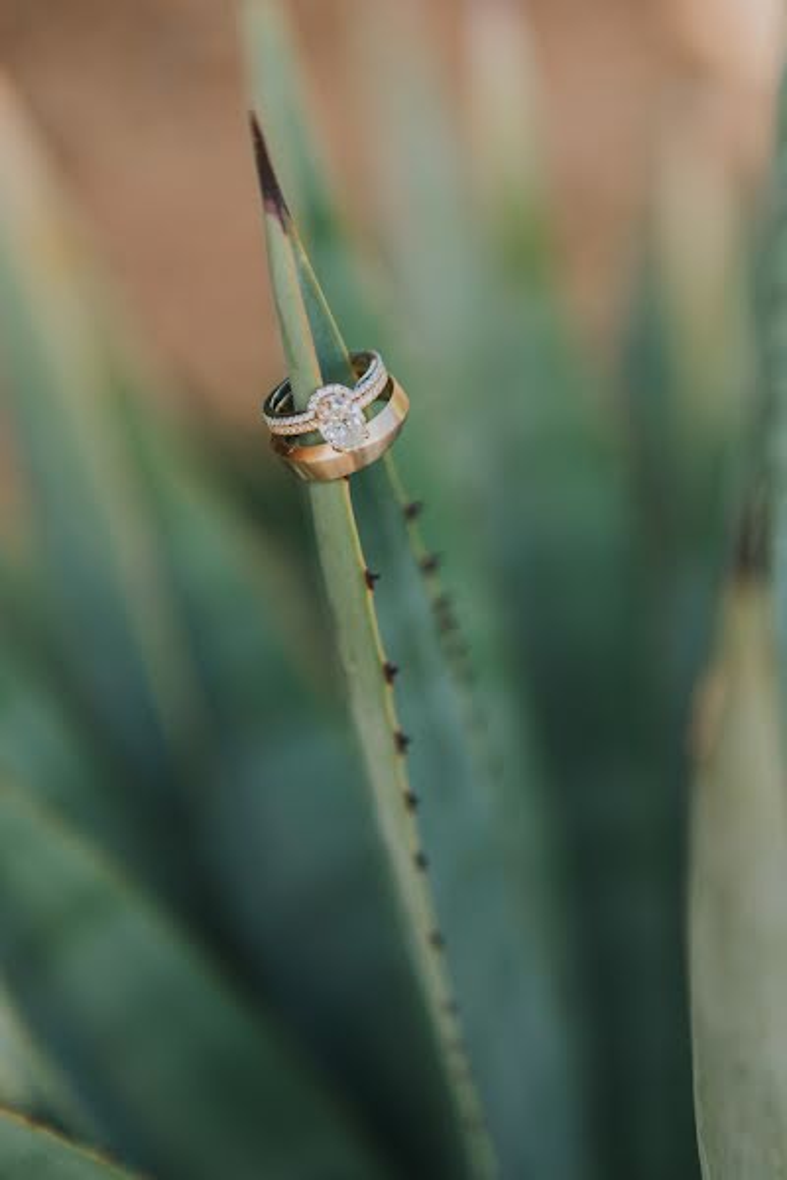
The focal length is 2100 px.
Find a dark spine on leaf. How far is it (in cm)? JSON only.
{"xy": [268, 176], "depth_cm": 30.2}
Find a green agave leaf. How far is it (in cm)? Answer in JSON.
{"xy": [363, 648], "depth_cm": 31.2}
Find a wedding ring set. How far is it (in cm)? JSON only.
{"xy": [339, 421], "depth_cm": 31.5}
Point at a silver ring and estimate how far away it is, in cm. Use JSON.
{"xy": [331, 406], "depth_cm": 31.4}
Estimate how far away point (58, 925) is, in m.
0.409
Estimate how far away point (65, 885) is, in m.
0.403
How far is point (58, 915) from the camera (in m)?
0.408
